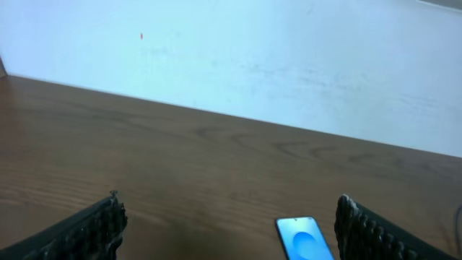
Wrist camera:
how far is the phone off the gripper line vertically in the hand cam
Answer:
Roughly 24.8 centimetres down.
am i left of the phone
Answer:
yes
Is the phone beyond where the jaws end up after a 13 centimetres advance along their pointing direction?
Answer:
yes
